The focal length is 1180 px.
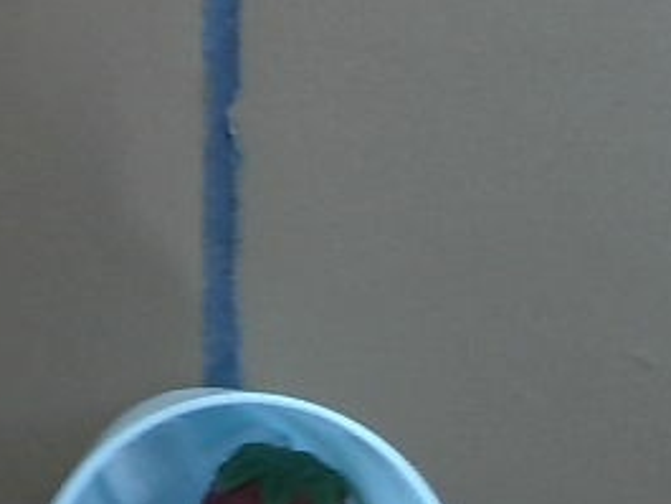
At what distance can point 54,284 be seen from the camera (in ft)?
1.08

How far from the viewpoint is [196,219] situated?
13.02 inches

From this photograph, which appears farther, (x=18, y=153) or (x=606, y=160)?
(x=606, y=160)

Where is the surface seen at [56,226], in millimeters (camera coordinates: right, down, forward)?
(-78, -7, 326)

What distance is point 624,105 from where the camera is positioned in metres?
0.35

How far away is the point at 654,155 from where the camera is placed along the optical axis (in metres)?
0.35

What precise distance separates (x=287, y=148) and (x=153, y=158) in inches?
1.49

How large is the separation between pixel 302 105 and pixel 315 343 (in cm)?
6.7

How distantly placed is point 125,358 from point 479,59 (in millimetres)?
131

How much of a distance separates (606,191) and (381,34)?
0.08 meters

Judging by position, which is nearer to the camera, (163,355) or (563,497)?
(163,355)

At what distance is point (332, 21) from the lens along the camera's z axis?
0.33m

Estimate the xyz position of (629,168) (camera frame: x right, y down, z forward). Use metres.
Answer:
(0.082, -0.024, 0.348)

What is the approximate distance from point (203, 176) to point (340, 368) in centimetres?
6.6

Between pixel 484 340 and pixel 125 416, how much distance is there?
103mm

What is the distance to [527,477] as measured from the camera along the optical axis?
351 mm

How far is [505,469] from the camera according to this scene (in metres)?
0.35

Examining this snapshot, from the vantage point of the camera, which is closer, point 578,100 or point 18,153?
point 18,153

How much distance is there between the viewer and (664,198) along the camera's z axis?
0.35 m

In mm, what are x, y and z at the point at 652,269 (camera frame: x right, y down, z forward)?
(88, 4, 351)

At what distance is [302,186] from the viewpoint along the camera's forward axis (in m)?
0.33
